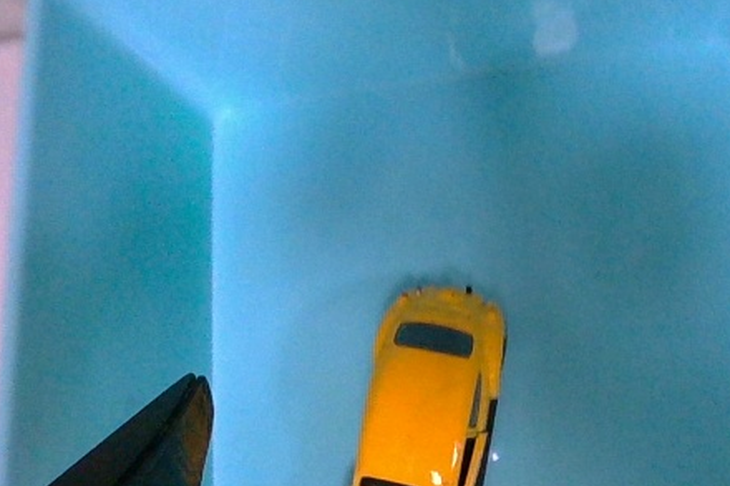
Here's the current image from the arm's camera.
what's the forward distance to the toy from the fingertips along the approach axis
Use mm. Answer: approximately 60 millimeters
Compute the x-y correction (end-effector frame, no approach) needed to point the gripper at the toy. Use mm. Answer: left: 4 millimeters, then down: 87 millimeters
